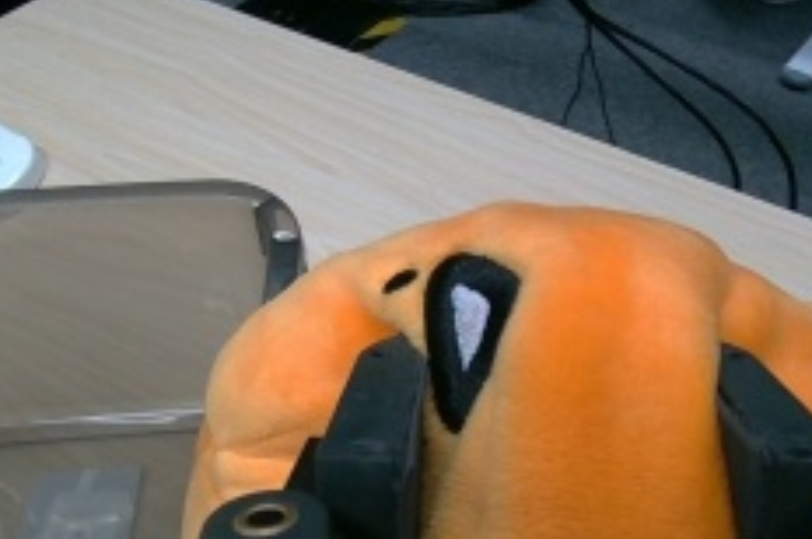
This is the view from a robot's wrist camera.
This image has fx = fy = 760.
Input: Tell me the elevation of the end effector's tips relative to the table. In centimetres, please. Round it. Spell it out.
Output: Twenty-three centimetres.
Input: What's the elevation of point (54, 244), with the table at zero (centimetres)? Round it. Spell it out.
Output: Eleven centimetres.
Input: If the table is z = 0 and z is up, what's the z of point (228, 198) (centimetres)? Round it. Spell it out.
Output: Thirteen centimetres.
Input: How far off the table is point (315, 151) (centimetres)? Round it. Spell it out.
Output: Zero centimetres.
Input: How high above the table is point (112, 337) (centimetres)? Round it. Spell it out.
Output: Five centimetres.
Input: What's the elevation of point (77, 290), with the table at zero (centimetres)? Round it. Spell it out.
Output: Eight centimetres.
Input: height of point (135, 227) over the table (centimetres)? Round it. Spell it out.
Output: Eleven centimetres.
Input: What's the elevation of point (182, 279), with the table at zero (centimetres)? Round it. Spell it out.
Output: Nine centimetres.
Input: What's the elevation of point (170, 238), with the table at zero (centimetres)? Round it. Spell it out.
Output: Eleven centimetres.
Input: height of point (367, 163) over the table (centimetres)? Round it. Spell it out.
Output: Zero centimetres.
